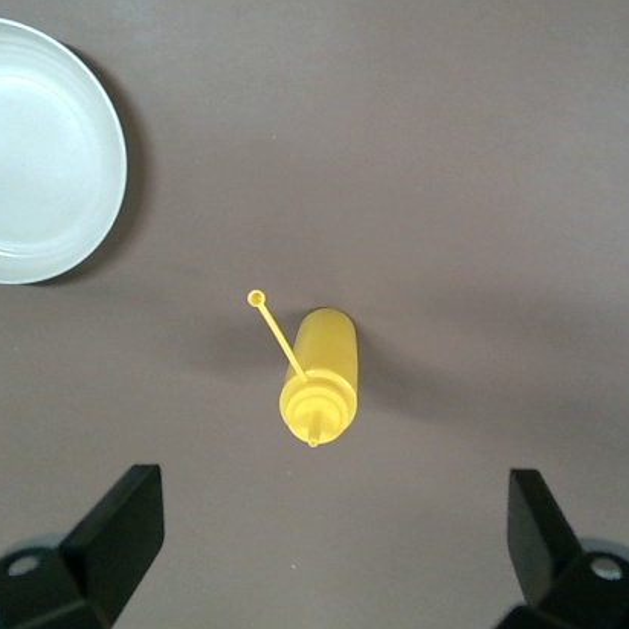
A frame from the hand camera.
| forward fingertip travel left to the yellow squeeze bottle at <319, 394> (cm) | 18.5 |
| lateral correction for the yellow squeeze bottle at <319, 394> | left |
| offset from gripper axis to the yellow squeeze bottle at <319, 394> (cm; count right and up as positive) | [-2.3, -3.8] |
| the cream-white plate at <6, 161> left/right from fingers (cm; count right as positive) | -27.9 |
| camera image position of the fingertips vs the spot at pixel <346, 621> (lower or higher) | higher |
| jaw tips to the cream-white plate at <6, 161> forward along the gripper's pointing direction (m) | 0.314 |
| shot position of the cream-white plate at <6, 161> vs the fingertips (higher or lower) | higher |
